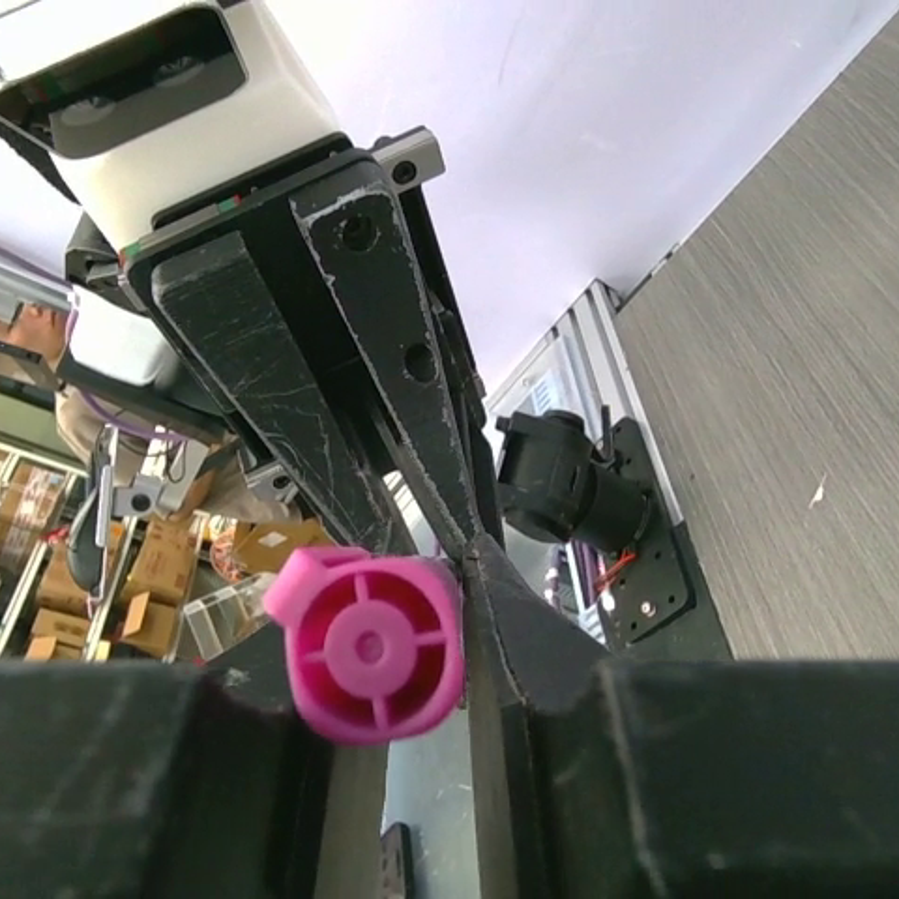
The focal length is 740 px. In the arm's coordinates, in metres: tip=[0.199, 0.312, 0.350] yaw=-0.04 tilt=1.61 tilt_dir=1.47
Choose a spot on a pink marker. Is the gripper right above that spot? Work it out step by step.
Pink marker: pixel (375, 663)
Where the gripper would land: right of the image
Gap right in the image ≈ 0.043 m, after correcting for the viewing angle (in raw pixels, the point is left of the landing spot)
Gap up in the image ≈ -0.056 m
Image right, in the arm's axes = (cos(yaw), sin(yaw)) = (cos(-0.04), sin(-0.04)) = (0.999, -0.040)
Image up, in the arm's axes = (-sin(yaw), cos(yaw)) = (0.040, 0.999)
Move = gap right · image right + gap up · image up = 0.043 · (0.999, -0.040) + (-0.056) · (0.040, 0.999) = (0.041, -0.058) m
New position = tip + move = (0.199, 0.312) + (0.041, -0.058) = (0.240, 0.254) m
Length of the move = √(0.041² + (-0.058)²) = 0.071 m
Lined up (within 0.02 m)? 0.071 ≥ 0.02, so no
